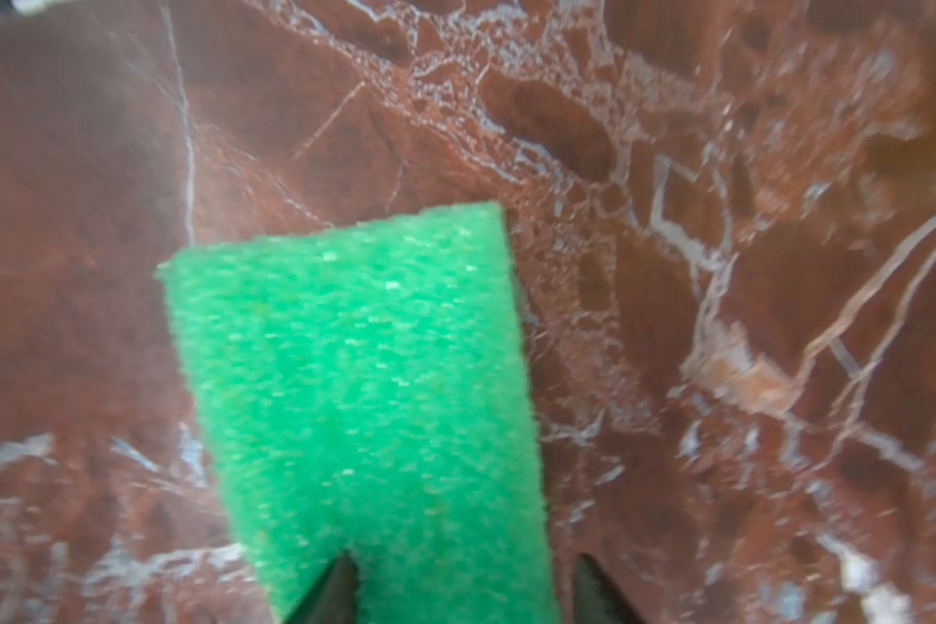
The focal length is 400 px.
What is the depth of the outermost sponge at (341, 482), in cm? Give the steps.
True span ≈ 8.2 cm
Edges: (223, 502), (537, 451)
Span in pixels = √((537 − 223)² + (502 − 451)²) = 318 px
Depth = focal length × true span ÷ span in pixels = 400 × 8.2 ÷ 318 = 10.3 cm
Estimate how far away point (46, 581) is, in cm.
9.9
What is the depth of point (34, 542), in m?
0.098
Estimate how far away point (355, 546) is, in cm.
10.2
